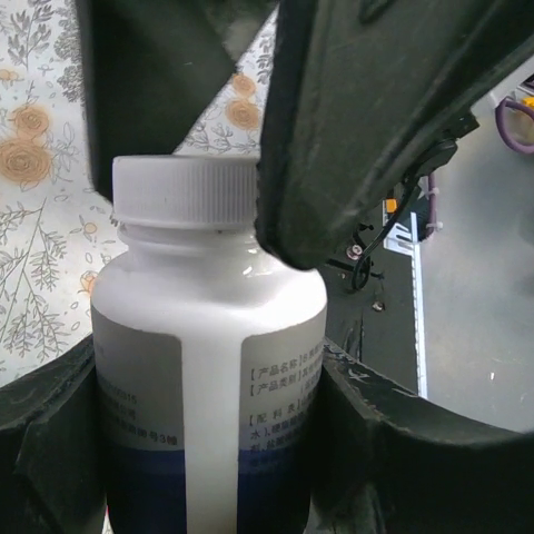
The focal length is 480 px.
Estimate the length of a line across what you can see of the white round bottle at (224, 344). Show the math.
Actual size ≈ 4.5 cm
Edge pixels: (95, 344), (323, 344)
Size in the image = 323 − 95 = 228 px
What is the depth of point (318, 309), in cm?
9.3
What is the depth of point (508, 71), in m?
0.074
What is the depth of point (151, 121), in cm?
11.6
